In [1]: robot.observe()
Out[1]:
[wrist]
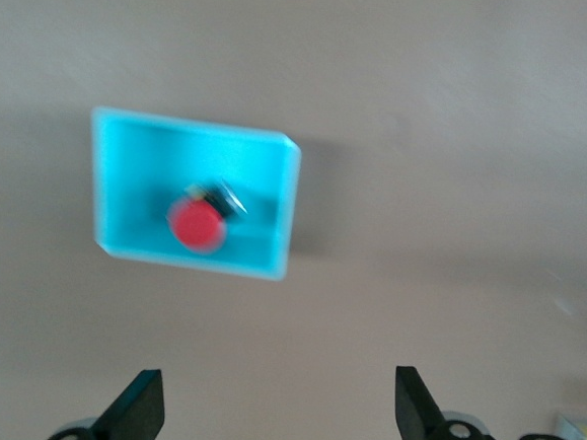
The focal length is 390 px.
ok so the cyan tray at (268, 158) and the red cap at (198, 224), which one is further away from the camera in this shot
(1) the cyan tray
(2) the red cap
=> 1
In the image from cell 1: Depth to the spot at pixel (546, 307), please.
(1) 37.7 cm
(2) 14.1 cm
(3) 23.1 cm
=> 1
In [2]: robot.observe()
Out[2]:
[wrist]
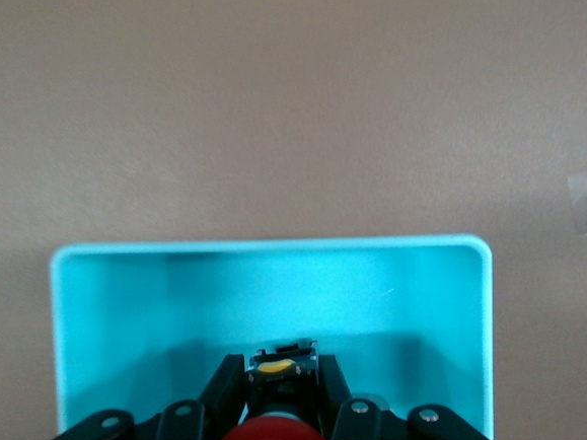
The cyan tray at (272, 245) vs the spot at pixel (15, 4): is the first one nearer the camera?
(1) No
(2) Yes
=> 2
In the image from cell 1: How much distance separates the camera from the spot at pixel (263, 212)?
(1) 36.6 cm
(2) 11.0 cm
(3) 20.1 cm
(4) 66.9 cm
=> 1
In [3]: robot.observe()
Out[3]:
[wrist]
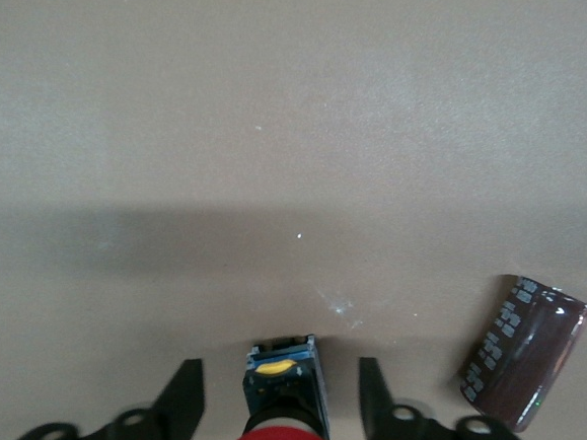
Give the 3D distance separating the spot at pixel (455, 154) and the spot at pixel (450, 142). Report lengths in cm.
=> 0.6 cm
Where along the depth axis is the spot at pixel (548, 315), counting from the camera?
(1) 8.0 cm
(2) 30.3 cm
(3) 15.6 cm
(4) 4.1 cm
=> 3
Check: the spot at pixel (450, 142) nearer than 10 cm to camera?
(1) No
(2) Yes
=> 1
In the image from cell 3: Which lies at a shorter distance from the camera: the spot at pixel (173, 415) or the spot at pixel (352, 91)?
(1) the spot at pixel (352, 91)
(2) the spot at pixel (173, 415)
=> 2
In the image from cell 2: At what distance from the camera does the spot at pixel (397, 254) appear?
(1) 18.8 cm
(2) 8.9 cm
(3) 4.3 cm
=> 1
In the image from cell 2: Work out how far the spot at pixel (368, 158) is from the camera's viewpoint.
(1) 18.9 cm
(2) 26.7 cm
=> 1
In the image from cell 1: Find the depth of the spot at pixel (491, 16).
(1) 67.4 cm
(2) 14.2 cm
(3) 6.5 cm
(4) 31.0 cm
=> 4
